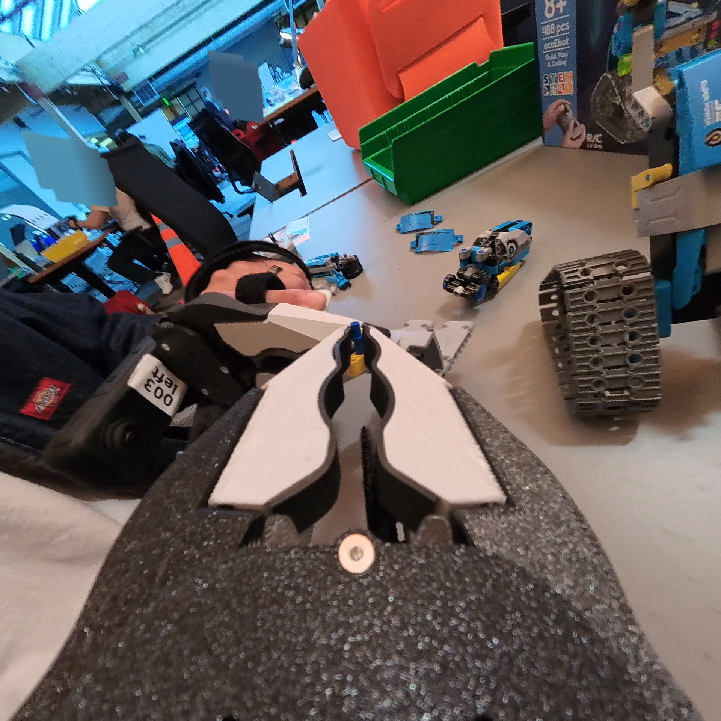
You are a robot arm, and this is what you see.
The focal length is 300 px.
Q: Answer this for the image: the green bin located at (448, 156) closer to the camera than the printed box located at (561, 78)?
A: nope
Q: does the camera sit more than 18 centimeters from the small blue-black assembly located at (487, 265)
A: yep
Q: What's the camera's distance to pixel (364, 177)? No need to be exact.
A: about 72 centimeters
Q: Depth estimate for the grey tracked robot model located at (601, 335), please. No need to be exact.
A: about 16 centimeters
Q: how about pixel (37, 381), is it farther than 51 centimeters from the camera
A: nope
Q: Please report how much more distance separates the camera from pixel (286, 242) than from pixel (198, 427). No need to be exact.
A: about 23 centimeters
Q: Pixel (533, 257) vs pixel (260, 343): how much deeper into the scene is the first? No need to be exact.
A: about 14 centimeters
